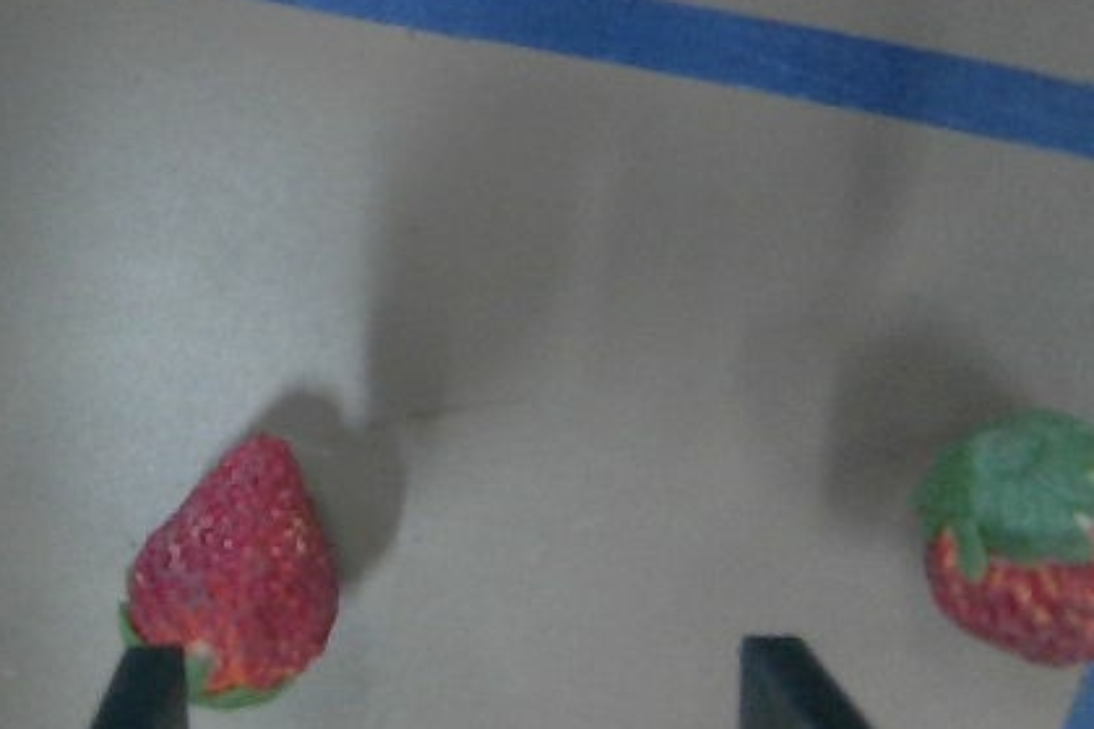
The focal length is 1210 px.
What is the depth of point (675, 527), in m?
0.184
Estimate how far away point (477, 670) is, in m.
0.194
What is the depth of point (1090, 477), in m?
0.151
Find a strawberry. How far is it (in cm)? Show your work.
Position in the image: (235, 581)
Endpoints: (176, 510), (322, 651)
Span in the image = sqrt((322 - 176)**2 + (651 - 510)**2) = 203 px
Actual span ~ 3.0 cm
Depth = focal length * actual span / span in the image = 1210 * 3.0 / 203 = 17.9 cm
